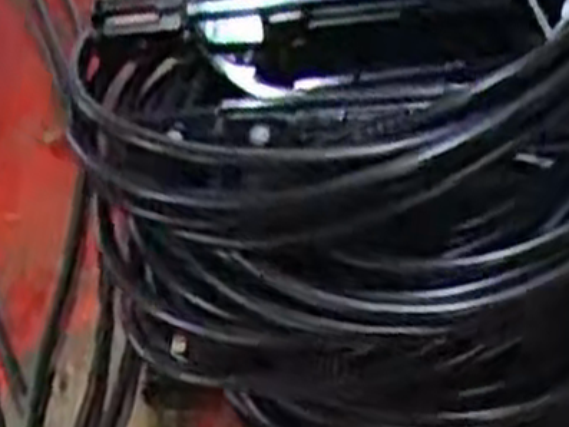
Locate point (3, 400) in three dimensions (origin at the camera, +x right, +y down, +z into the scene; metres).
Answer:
(-0.167, 0.114, 0.714)

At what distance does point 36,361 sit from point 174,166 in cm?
31.3

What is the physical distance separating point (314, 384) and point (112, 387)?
177 mm

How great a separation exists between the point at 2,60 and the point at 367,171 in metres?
0.609

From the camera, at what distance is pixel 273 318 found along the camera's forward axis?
46.1 cm

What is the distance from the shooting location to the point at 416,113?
441 millimetres

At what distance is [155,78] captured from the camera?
0.533 meters

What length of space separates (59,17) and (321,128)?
0.598m

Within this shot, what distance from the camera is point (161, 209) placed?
1.531 feet

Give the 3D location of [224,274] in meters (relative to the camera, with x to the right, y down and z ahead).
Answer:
(-0.024, 0.025, 0.475)

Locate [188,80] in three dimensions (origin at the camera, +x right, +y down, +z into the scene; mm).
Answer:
(-41, -58, 525)

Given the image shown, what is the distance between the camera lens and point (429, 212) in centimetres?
44.9

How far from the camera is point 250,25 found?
0.518m

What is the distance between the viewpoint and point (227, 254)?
1.538ft

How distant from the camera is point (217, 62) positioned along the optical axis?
513 millimetres

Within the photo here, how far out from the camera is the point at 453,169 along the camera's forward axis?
0.437 m

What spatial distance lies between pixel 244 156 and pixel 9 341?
0.357m
